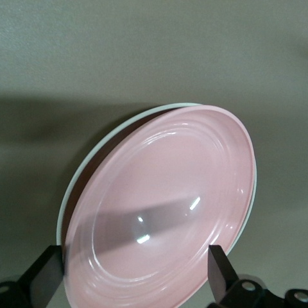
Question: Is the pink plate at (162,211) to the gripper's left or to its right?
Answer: From what I can see, right.

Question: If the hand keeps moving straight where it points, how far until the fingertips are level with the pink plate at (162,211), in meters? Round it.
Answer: About 0.05 m along the axis.

